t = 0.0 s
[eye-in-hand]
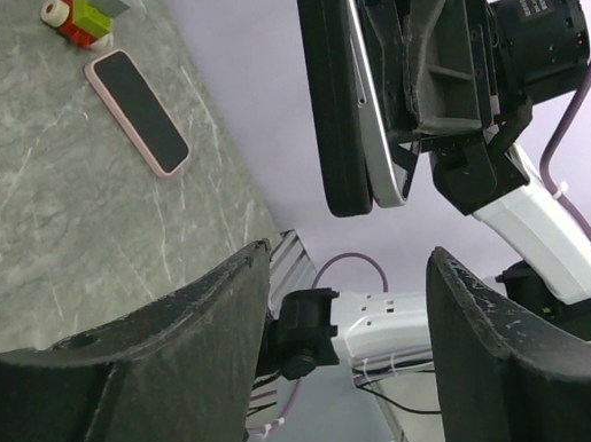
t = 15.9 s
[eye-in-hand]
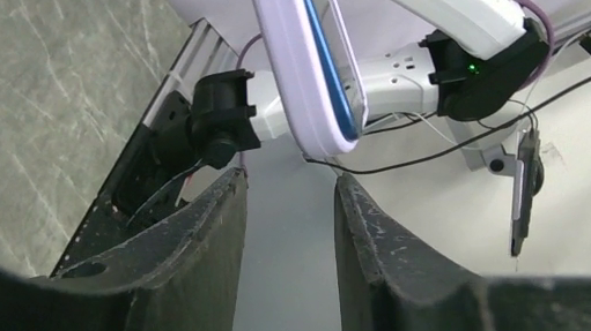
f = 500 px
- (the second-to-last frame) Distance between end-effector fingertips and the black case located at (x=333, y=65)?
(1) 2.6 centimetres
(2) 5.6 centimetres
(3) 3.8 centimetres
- 2
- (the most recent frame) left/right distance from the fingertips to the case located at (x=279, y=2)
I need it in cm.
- Left: 0.3 centimetres.
